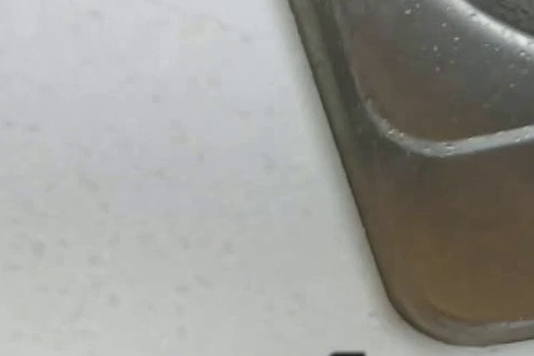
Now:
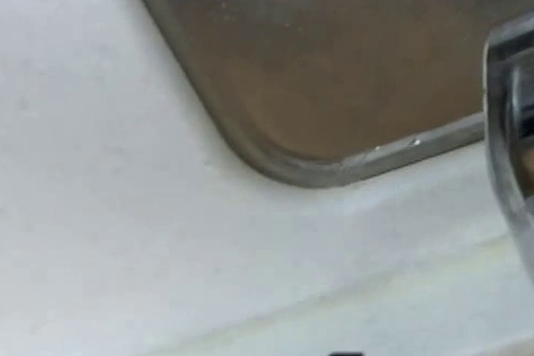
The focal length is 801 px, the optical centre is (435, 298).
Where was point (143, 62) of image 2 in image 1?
[337, 227]
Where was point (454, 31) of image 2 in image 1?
out of view
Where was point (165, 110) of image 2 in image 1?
[344, 267]
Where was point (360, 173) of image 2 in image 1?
[501, 338]
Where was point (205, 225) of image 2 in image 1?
out of view
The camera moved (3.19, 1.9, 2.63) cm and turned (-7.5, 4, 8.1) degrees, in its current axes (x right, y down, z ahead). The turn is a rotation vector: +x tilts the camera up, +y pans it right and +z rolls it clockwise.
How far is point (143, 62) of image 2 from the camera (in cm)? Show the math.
Match in image 1: (337, 227)
Lens distortion: small
Corrected for the turn = (337, 227) rotated by (7.5, -4, -8.1) degrees = (260, 137)
Shift in x = 260 − 143 = 117 px
Pixels from centre = 260 − 435 = -175 px
Depth = (focal length × move right − pixels from centre × move ahead) / shift = (801 × 3.19 − (-175) × 2.63) / 117 = (2555.19 − (-460.25)) / 117 = 3015.44 / 117 = 25.8 cm
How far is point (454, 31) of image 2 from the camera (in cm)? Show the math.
Match in image 1: out of view, so can't triangulate
Depth ≈ 28.2 cm
